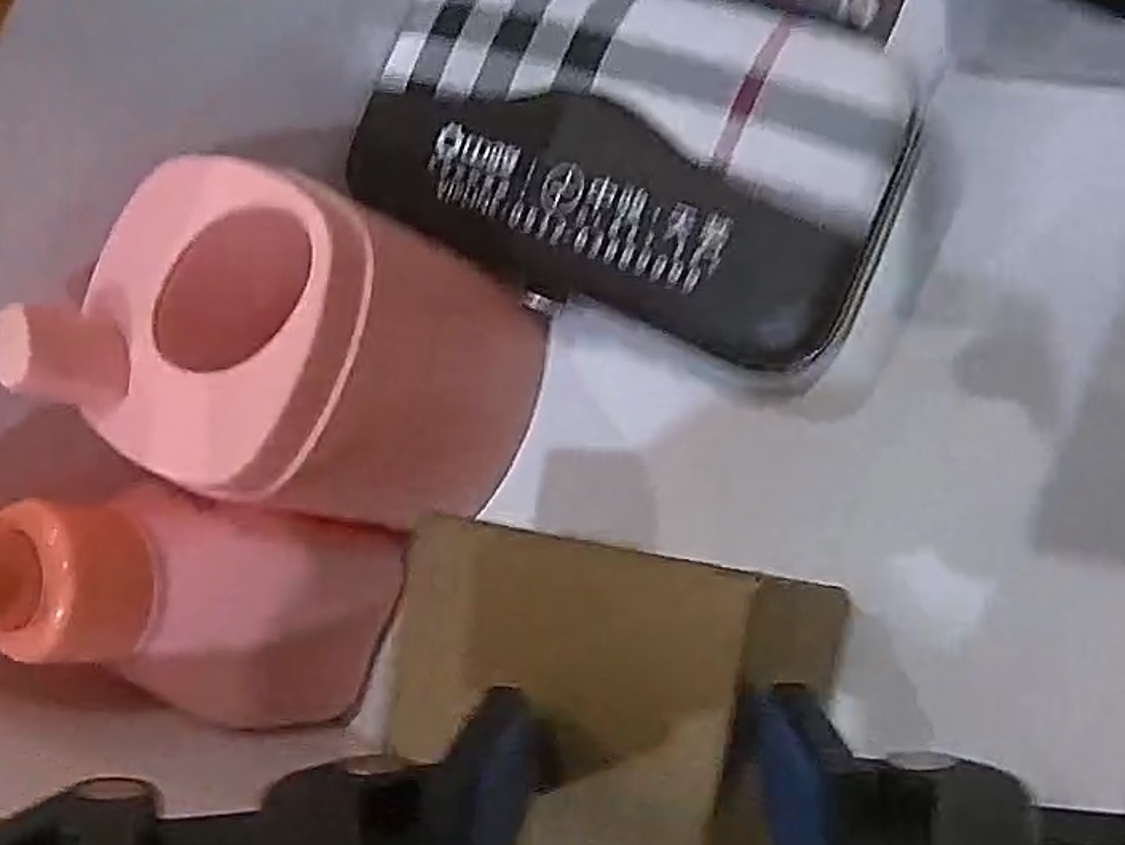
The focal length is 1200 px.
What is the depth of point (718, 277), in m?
0.176
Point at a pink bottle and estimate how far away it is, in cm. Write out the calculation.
Pixel: (233, 254)
Edge pixels: (201, 494), (348, 200)
Apparent size = √((348 - 201)² + (494 - 200)²) = 329 px
Actual size ≈ 4.5 cm
Depth = focal length · actual size / apparent size = 1200 · 4.5 / 329 = 16.4 cm
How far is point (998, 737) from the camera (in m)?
0.176
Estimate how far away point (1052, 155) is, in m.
0.181
